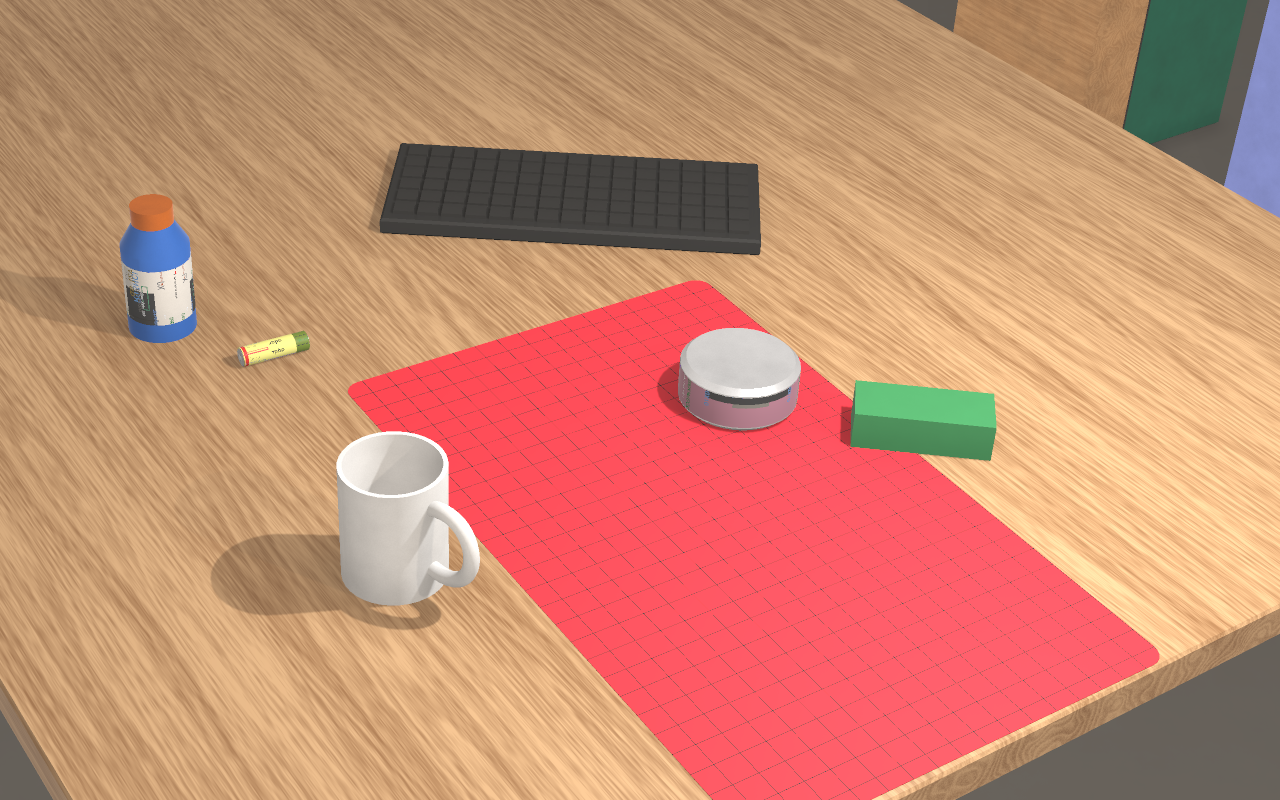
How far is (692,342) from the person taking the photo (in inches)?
56.29

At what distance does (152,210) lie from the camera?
141.4cm

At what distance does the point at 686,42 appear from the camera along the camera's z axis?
1.919 meters

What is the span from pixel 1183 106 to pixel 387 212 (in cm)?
257.4

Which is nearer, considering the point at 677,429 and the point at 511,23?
the point at 677,429

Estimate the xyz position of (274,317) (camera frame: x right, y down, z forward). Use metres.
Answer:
(-0.270, -0.061, 1.494)

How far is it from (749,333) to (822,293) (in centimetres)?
13.7

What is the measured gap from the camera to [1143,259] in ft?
5.341

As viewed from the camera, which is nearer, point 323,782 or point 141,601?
point 323,782

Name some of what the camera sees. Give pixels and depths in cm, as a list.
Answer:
- battery (273,348): 144.0 cm
- can (739,378): 139.6 cm

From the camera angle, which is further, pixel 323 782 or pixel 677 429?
pixel 677 429

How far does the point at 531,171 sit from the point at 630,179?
8.2cm

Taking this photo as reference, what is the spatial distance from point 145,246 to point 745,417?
0.437m

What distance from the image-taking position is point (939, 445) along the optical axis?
1388mm

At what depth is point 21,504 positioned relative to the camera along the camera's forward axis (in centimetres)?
130.0

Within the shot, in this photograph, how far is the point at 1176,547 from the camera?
1324 millimetres

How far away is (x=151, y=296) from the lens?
1.436 m

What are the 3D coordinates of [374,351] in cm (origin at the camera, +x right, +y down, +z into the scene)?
(-19.2, -3.5, 146.4)
